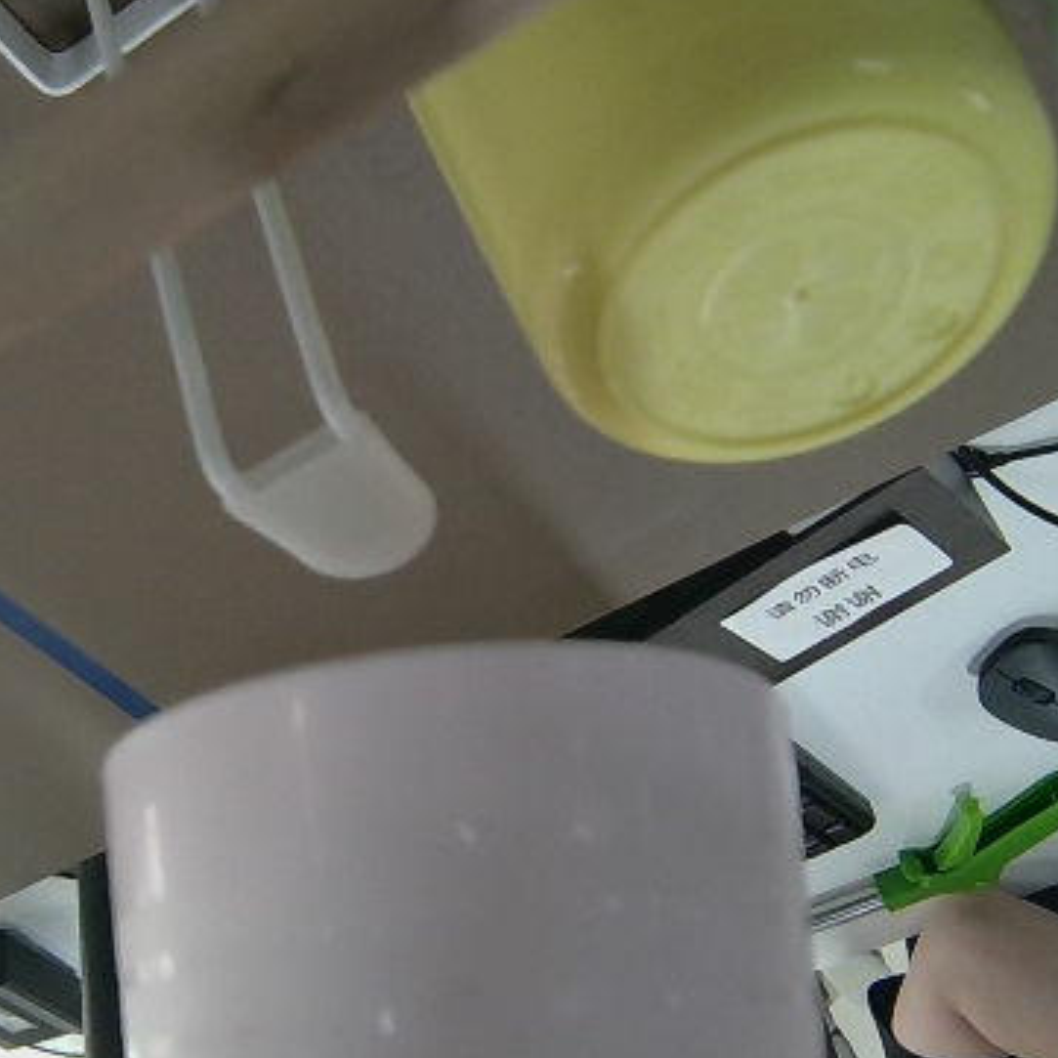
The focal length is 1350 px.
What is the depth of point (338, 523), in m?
0.163
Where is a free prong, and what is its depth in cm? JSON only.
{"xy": [306, 487], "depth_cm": 15.9}
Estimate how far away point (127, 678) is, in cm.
45.1
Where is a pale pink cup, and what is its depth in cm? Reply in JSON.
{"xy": [455, 986], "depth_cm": 9.3}
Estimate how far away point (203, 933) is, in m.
0.101
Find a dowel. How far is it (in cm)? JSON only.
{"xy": [106, 191], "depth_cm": 10.5}
